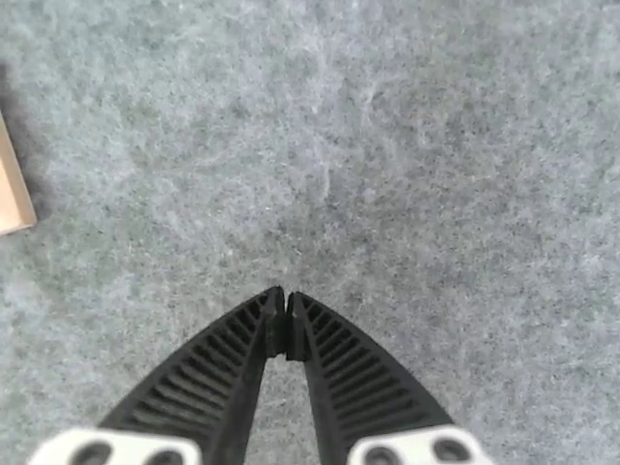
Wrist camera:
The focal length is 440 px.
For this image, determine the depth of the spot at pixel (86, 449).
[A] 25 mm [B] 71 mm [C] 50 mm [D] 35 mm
[B]
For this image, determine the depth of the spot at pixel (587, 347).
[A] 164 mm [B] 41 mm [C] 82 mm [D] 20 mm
[A]
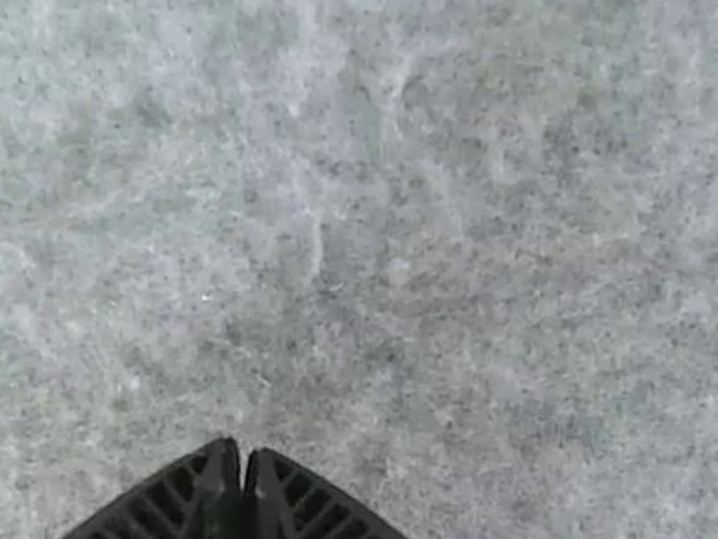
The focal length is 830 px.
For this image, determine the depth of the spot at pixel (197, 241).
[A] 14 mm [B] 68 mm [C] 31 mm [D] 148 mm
[D]
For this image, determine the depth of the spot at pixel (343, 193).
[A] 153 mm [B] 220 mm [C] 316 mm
[A]
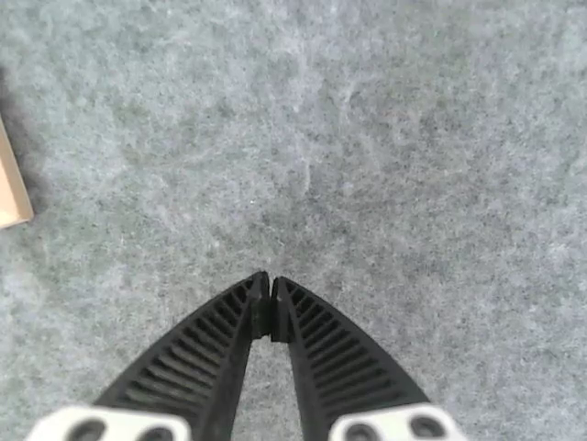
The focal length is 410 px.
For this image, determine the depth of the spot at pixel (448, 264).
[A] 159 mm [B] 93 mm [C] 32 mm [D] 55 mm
[A]
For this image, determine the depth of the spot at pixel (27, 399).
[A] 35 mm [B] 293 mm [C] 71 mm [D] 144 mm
[D]
